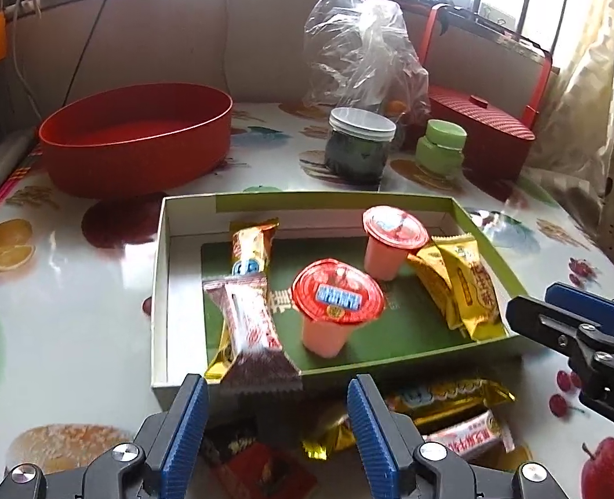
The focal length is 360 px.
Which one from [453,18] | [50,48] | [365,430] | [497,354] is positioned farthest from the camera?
[453,18]

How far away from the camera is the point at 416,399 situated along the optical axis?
0.160 m

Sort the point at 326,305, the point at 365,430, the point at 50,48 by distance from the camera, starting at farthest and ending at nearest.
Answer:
the point at 50,48 > the point at 326,305 > the point at 365,430

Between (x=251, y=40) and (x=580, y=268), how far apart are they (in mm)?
551

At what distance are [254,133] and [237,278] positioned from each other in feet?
0.955

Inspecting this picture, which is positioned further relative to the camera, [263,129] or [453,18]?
[453,18]

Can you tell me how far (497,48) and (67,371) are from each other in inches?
33.45

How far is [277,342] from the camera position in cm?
15.2

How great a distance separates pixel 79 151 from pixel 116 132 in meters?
0.160

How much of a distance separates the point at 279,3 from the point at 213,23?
106 mm

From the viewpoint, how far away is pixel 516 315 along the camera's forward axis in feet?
0.503

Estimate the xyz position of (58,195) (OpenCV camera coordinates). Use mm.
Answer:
(-237, -60, 283)

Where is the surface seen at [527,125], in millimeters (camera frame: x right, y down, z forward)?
(387, -227, 512)

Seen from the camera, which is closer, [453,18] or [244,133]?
[244,133]

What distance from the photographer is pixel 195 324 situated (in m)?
0.200

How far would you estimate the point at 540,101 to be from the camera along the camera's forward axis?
0.484 metres

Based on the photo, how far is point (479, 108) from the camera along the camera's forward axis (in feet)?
1.578

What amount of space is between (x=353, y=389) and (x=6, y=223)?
327mm

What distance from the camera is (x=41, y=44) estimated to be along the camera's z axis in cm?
36.5

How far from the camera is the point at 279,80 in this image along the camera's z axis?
536 mm

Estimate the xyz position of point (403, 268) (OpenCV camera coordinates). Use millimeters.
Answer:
(75, 13, 268)

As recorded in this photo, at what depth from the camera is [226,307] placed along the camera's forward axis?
0.166 metres

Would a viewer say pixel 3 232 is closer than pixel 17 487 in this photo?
No
